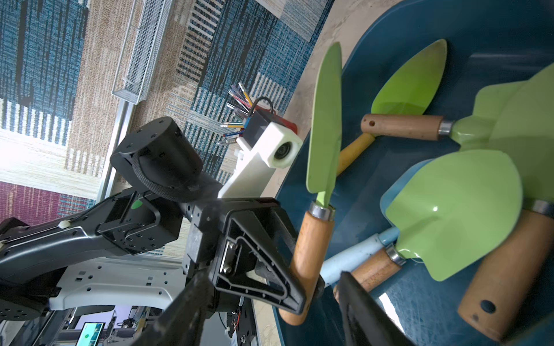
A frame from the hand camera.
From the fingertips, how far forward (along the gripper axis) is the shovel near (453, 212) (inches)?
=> 2.5 inches
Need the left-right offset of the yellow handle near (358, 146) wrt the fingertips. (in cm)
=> 11.6 centimetres right
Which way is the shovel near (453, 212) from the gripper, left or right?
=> right
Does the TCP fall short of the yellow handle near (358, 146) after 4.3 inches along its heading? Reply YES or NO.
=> YES
